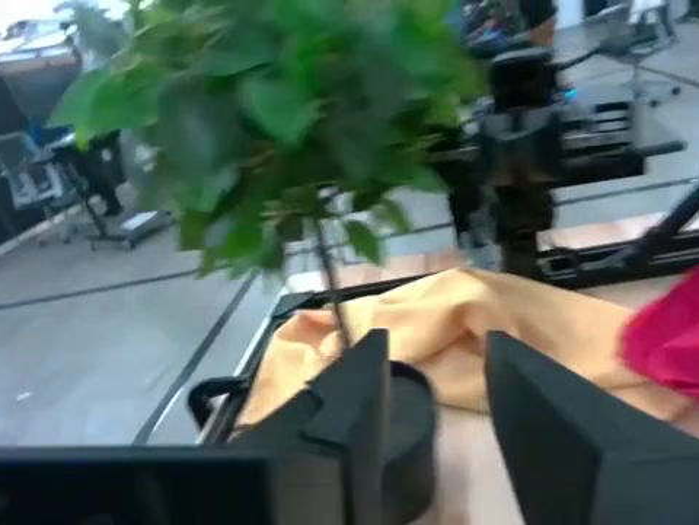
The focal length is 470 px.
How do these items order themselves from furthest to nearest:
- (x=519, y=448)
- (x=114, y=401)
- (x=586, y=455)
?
(x=114, y=401) > (x=519, y=448) > (x=586, y=455)

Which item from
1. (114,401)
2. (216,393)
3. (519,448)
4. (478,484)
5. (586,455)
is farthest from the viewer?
(114,401)

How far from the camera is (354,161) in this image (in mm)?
245

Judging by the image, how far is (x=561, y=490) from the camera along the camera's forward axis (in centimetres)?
6.6

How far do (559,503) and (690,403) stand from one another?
465 mm

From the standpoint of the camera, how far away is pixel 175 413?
7.360 ft

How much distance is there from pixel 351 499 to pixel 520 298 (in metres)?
0.55

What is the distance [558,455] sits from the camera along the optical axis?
2.61 inches

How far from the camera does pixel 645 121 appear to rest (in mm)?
371

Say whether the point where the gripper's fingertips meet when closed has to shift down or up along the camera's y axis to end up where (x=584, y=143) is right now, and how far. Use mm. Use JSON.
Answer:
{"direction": "up", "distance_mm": 120}

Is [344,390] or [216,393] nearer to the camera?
[344,390]

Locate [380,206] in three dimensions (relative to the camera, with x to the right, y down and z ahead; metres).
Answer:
(0.019, -0.032, 0.271)

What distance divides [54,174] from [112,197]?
20.76 inches

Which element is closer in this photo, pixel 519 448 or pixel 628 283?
pixel 519 448

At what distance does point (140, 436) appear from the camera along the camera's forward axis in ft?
7.06

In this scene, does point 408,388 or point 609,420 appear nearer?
point 609,420

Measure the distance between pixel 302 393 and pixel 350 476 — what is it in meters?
0.01

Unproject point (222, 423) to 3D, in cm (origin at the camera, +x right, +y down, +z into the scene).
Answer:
(-15.3, 19.6, 58.6)

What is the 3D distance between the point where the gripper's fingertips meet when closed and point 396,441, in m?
0.30

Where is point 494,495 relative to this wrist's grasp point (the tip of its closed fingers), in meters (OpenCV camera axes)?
(0.108, 0.186, 0.296)

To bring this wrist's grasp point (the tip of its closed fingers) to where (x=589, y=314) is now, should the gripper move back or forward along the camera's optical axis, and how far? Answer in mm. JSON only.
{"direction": "forward", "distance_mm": 434}

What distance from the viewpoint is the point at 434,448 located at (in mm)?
392

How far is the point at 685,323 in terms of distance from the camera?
0.44m

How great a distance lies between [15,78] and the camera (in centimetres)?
445.1

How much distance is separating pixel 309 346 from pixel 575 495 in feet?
1.91

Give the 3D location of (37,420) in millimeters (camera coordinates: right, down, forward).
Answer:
(-1566, 798, 2508)
